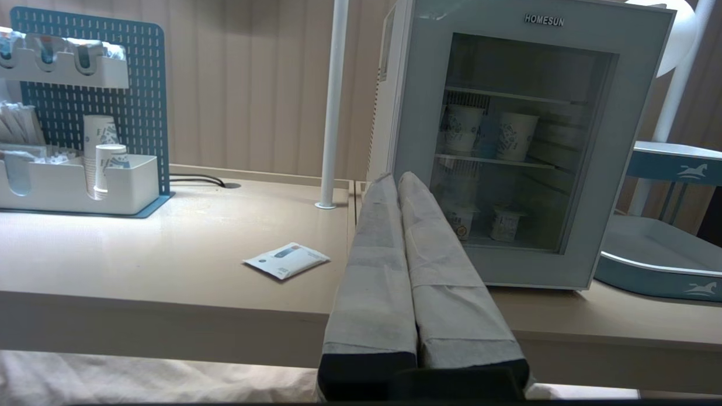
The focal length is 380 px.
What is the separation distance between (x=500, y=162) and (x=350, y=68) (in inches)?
22.75

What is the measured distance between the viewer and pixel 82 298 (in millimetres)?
519

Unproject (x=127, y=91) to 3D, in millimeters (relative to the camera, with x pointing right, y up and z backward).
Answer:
(-519, 248, -854)

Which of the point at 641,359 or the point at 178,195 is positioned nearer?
the point at 641,359

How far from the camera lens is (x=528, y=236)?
2.344 feet

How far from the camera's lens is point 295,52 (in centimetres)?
108.5

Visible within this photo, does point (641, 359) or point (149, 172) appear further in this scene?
point (149, 172)

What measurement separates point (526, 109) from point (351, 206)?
0.472 m

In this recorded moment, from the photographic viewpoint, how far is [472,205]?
0.718 metres

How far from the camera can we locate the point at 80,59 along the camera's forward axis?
740 millimetres

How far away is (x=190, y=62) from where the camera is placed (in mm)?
1078

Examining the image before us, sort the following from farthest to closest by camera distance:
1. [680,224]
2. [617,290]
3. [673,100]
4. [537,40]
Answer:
[680,224] → [673,100] → [617,290] → [537,40]

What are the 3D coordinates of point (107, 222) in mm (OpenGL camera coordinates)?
(-504, -40, -763)

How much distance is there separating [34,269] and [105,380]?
12.85 inches

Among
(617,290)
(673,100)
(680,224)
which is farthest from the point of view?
(680,224)

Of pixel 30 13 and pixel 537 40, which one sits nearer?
pixel 537 40

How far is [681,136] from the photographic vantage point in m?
1.182

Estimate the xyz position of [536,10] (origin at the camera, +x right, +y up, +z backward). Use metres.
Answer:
(0.240, 0.262, -0.519)

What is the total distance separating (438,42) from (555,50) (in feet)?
0.585

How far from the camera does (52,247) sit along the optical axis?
2.100 ft

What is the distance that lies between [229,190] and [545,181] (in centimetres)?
78.5

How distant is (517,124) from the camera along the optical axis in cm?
70.9

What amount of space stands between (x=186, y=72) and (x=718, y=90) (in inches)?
62.27
